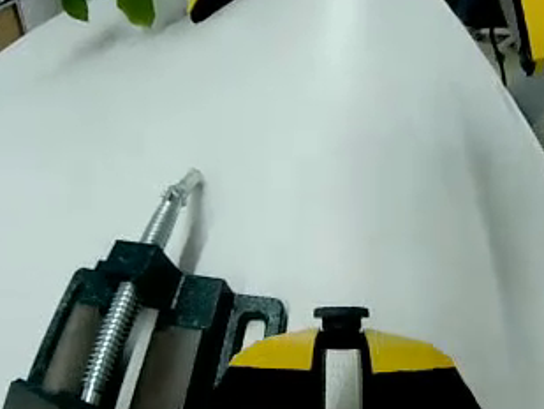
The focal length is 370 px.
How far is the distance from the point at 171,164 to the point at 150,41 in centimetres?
36.3

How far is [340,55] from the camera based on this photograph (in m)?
0.41

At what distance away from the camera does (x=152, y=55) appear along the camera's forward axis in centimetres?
49.5

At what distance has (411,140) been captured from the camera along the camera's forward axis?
0.906 ft

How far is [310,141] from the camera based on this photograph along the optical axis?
0.29m

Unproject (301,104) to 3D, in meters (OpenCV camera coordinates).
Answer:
(0.027, -0.092, 0.334)

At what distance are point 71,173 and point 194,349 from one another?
233mm

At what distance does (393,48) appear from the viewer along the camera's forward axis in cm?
40.9

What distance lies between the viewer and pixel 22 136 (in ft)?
1.26

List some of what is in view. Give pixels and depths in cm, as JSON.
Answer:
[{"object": "rubber stopper", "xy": [340, 323], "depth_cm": 12.2}]

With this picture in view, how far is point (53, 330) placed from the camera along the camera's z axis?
0.18m

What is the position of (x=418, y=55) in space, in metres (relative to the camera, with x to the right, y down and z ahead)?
(0.170, -0.176, 0.390)

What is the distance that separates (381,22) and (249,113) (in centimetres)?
30.3

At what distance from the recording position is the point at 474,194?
223 mm

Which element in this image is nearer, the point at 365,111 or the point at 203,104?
the point at 365,111

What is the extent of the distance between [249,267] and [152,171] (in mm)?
130

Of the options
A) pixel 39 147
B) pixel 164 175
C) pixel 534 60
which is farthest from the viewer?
pixel 39 147

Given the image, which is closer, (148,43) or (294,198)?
(294,198)
